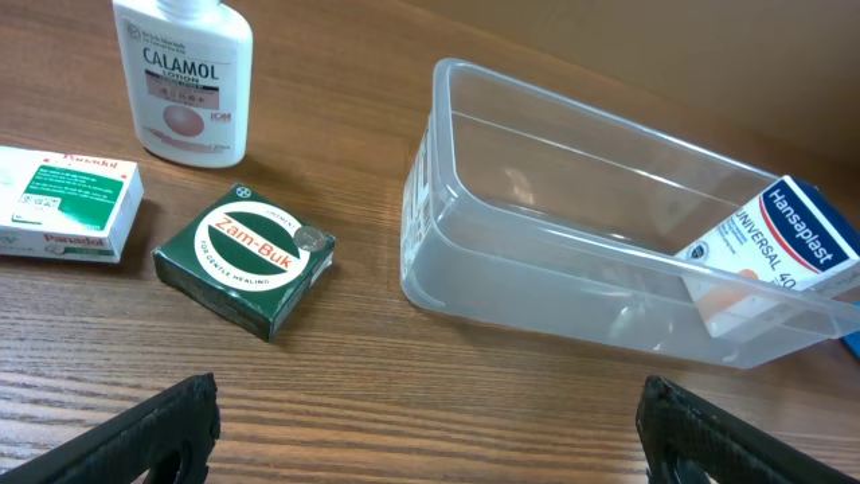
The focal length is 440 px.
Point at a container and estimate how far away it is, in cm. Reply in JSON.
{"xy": [565, 242], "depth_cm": 20.6}
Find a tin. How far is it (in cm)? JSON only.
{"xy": [245, 260], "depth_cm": 21.6}
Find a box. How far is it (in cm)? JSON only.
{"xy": [781, 250], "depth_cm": 31.7}
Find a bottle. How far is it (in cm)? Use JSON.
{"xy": [183, 74], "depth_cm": 22.1}
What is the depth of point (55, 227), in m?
0.190
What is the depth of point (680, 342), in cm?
29.9
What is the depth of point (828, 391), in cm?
36.2
